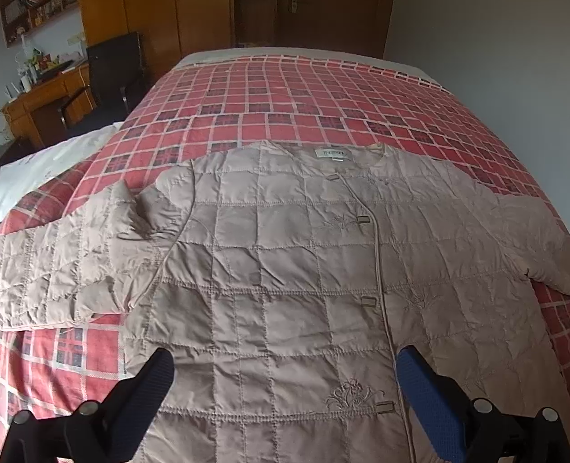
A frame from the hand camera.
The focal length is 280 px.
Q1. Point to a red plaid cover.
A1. x=285, y=92

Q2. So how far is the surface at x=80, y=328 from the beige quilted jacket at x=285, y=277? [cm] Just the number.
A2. 22.4

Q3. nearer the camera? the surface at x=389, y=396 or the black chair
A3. surface at x=389, y=396

